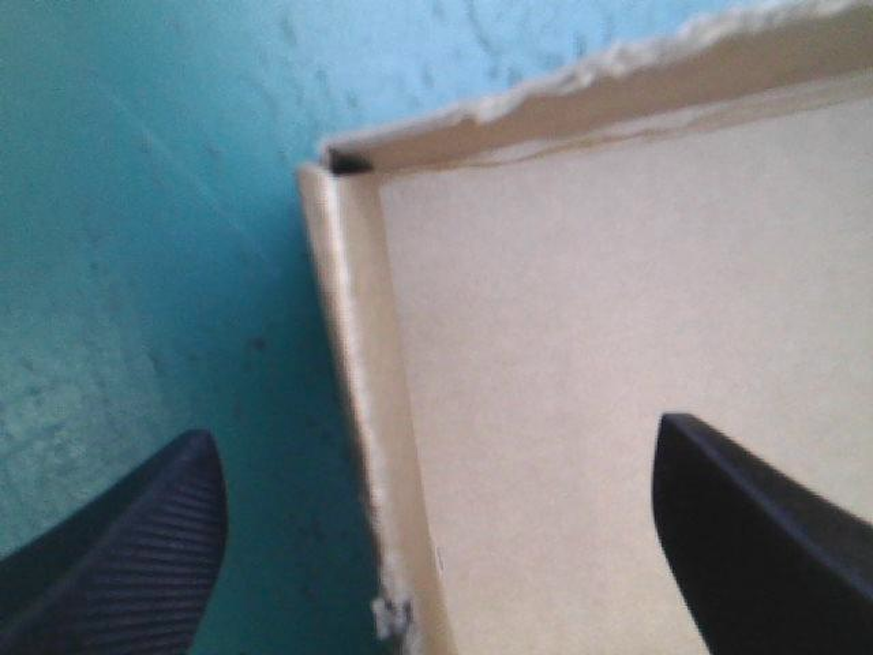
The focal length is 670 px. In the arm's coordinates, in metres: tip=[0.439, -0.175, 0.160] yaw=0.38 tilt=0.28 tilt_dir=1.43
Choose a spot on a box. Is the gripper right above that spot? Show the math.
Box: pixel (583, 253)
Going straight down, the gripper lands at: (400, 377)
Gap right in the image: about 0.054 m
Gap up in the image: about 0.032 m
Image right, in the arm's axes = (cos(yaw), sin(yaw)) = (cos(0.38), sin(0.38)) = (0.929, 0.371)
Image up, in the arm's axes = (-sin(yaw), cos(yaw)) = (-0.371, 0.929)
Move = gap right * image right + gap up * image up = 0.054 * (0.929, 0.371) + 0.032 * (-0.371, 0.929) = (0.038, 0.050) m
Target = tip + move = (0.439, -0.175) + (0.038, 0.050) = (0.477, -0.125) m
Length of the move = sqrt(0.038^2 + 0.050^2) = 0.063 m
Lined up (within 0.02 m)? 0.063 >= 0.02, so no
